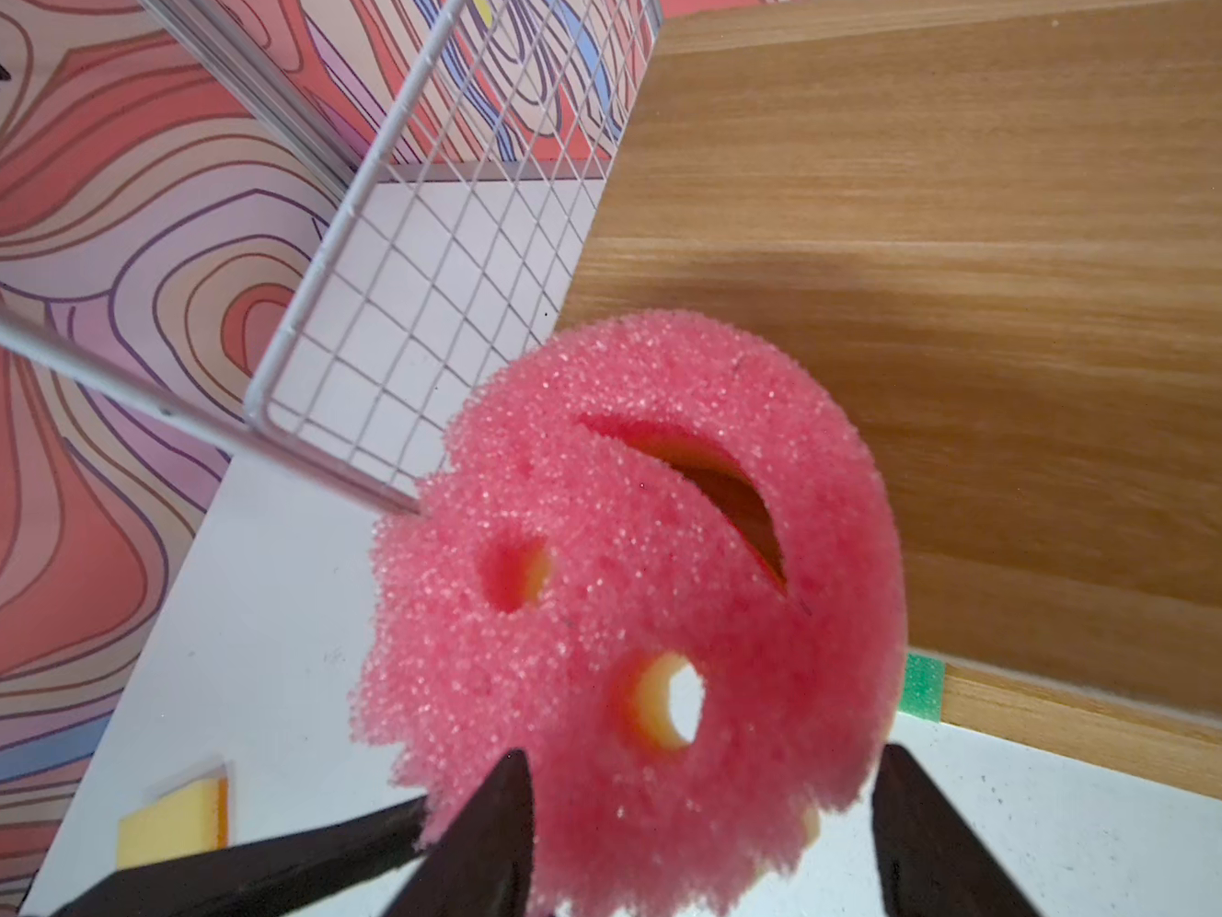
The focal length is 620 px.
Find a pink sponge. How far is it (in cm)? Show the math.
Pixel: (571, 570)
Opposite edges: (450, 463), (854, 799)
Apparent size = √((854 - 450)² + (799 - 463)²) = 525 px
Real size ≈ 9.9 cm
Depth = focal length · real size / apparent size = 620 · 9.9 / 525 = 11.7 cm
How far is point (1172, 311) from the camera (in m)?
0.136
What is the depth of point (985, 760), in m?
0.324
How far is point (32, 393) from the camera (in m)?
0.475
